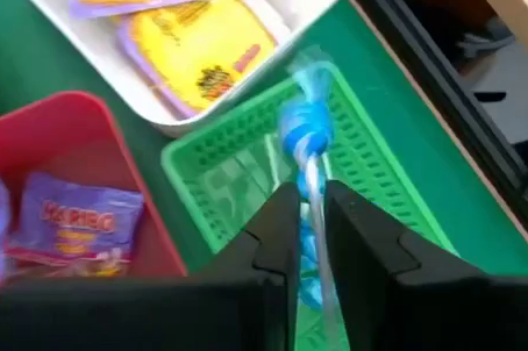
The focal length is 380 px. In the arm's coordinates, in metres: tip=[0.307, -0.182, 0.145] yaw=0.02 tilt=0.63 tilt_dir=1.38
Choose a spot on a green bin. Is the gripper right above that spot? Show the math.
Green bin: pixel (240, 181)
Going straight down, the gripper lands at: (254, 224)
Offset right in the image ≈ -0.010 m
Offset up in the image ≈ 0.027 m
Image right, in the arm's axes = (cos(yaw), sin(yaw)) = (cos(0.02), sin(0.02)) = (1.000, 0.020)
Image up, in the arm's axes = (-sin(yaw), cos(yaw)) = (-0.020, 1.000)
Move = offset right × image right + offset up × image up = -0.010 × (1.000, 0.020) + 0.027 × (-0.020, 1.000) = (-0.011, 0.027) m
Target = tip + move = (0.307, -0.182) + (-0.011, 0.027) = (0.296, -0.155) m
Length of the move = √((-0.011)² + 0.027²) = 0.029 m
Lined up (within 0.02 m)? 0.029 ≥ 0.02, so no
